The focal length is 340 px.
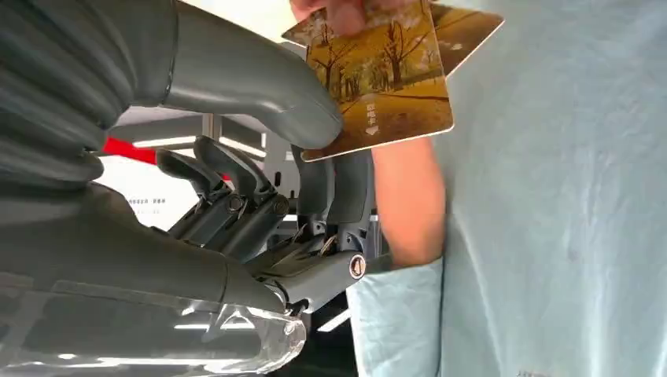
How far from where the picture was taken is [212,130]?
58.69 inches

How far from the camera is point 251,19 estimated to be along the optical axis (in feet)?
1.738

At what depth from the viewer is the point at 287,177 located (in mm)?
1090
